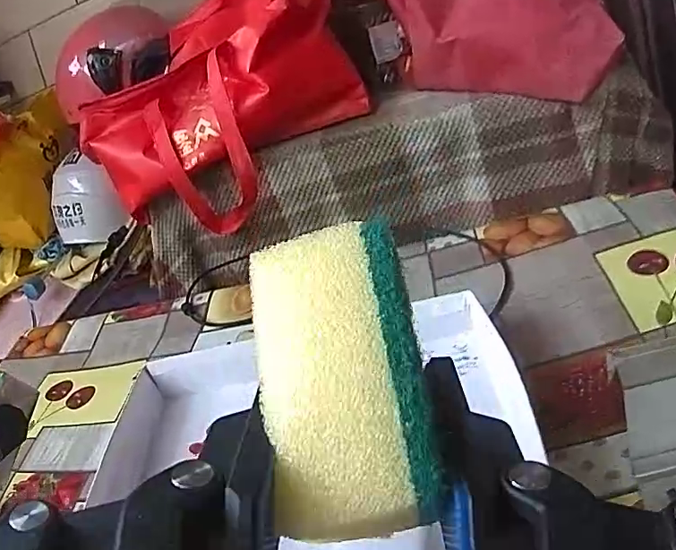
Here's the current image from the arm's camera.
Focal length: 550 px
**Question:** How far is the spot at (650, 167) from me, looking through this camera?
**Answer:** 60.8 cm

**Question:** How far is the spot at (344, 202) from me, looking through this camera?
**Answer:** 71.3 cm

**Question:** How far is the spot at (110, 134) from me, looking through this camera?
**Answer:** 71.1 cm

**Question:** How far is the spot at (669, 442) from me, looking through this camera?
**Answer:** 28.6 cm

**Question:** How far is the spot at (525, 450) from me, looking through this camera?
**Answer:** 29.9 cm

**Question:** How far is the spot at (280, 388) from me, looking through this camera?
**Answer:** 9.6 cm

